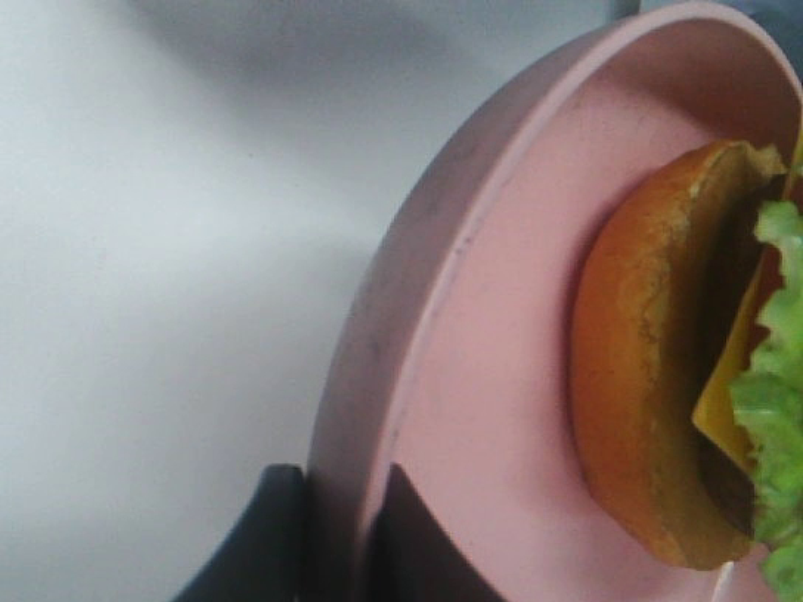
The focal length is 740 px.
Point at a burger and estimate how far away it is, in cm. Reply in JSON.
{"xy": [662, 399], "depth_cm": 14.8}
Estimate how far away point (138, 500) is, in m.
0.240
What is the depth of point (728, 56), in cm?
14.6
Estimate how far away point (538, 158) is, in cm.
14.4
